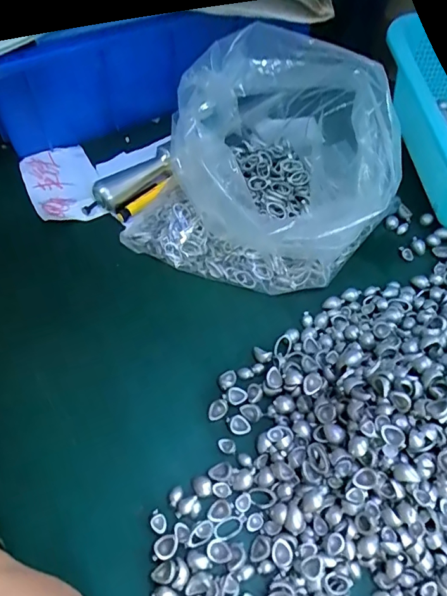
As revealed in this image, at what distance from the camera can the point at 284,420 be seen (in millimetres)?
263

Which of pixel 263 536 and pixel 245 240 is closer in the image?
pixel 263 536

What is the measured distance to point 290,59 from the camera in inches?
11.78

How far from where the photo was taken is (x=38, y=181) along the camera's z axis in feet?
1.129

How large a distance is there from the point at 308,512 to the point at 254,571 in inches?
1.51

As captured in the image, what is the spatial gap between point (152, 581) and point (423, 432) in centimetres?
15.1

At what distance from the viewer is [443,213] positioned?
0.339 metres

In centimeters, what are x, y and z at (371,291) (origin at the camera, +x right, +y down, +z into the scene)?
(10.0, -0.4, 31.1)

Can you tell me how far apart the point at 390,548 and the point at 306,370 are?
0.097 m

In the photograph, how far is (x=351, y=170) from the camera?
294 mm

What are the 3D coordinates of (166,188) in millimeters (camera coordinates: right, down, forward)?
(-40, -77, 323)

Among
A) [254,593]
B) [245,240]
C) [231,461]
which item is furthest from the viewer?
[245,240]

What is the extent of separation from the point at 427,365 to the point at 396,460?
0.053 m

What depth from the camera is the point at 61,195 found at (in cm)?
34.8

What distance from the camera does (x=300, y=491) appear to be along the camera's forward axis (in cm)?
24.3

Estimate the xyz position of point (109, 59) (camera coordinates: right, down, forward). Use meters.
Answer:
(-0.075, -0.158, 0.304)

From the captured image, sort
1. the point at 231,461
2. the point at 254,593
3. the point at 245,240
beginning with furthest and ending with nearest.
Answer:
1. the point at 245,240
2. the point at 231,461
3. the point at 254,593

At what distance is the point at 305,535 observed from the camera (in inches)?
9.20

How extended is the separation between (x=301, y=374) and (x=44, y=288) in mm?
248

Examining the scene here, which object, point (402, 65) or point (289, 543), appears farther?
point (402, 65)

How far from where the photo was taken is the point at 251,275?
30.7 centimetres

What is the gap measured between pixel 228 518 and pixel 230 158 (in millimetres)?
196

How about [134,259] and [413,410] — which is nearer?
[413,410]
